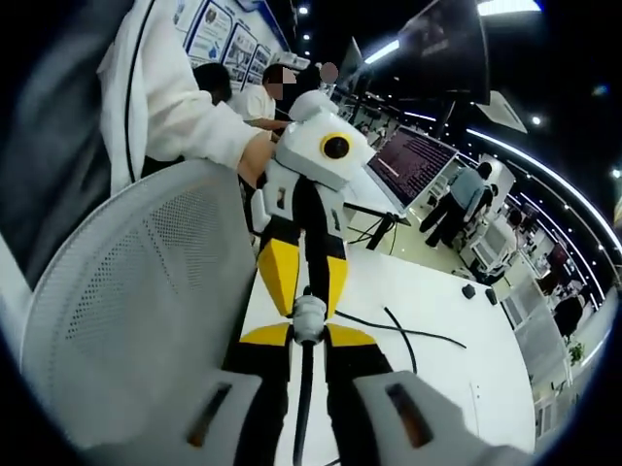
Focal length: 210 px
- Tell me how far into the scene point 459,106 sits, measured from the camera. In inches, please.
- 111.9in
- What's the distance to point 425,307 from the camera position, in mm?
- 488mm
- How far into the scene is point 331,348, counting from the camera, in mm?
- 85mm
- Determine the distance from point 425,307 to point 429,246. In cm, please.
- 265.4cm
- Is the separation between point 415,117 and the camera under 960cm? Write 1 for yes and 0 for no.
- 1
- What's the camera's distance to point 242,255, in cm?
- 35.8cm
